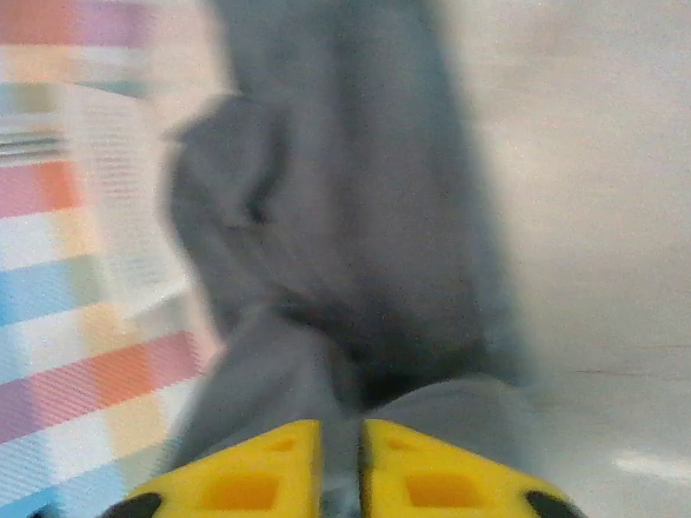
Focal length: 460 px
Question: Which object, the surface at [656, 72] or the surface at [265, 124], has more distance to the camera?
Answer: the surface at [265, 124]

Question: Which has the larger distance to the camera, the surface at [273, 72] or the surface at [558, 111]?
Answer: the surface at [273, 72]

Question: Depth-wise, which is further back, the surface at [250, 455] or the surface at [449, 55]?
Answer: the surface at [449, 55]

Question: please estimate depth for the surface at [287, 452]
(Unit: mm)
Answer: 75 mm

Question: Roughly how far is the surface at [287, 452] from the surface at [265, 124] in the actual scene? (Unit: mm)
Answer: 285 mm

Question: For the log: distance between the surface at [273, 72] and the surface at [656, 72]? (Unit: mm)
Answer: 241 mm

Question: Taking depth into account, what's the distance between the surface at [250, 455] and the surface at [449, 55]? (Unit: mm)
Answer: 173 mm

